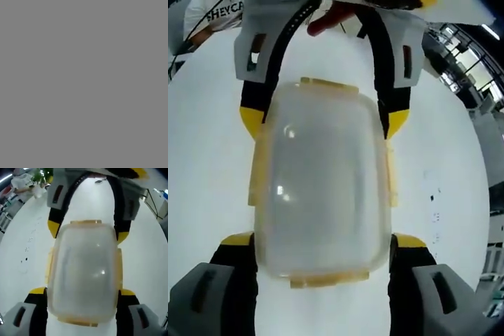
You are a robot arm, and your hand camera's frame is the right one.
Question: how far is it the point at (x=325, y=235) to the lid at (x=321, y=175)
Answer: ~2.5 inches

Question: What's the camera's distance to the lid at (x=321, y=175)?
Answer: ~6.1 inches

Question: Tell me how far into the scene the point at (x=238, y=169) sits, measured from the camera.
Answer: ~5.9 inches

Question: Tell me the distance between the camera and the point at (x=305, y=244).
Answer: ~5.2 inches

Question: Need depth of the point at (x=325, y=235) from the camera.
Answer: ~5.5 inches

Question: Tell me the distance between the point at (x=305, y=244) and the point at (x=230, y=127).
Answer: ~6.9 inches

